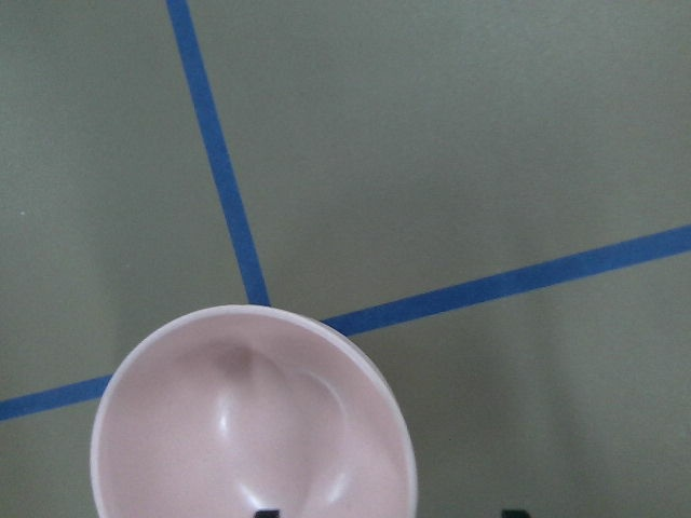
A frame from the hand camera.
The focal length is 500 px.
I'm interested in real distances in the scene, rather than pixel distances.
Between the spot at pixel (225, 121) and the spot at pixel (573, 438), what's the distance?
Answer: Roughly 19.4 cm.
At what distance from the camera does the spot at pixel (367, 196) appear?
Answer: About 20.6 cm.
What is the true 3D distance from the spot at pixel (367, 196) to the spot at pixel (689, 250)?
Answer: About 12.3 cm, straight-line.
